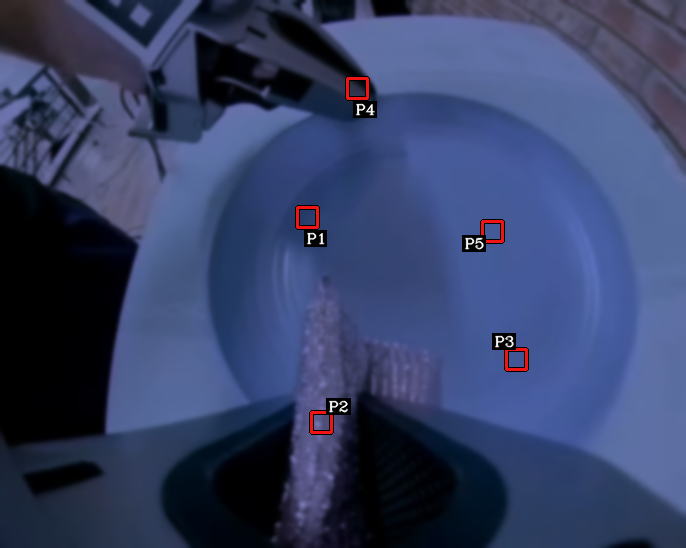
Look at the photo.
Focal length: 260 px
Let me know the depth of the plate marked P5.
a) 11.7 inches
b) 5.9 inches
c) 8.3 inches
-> b
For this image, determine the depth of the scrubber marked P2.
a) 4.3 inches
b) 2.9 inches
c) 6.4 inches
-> b
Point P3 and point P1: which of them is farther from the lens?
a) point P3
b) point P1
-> b
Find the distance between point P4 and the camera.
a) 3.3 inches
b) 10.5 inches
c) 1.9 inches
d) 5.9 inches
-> d
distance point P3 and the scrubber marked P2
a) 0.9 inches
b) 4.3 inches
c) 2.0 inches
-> b
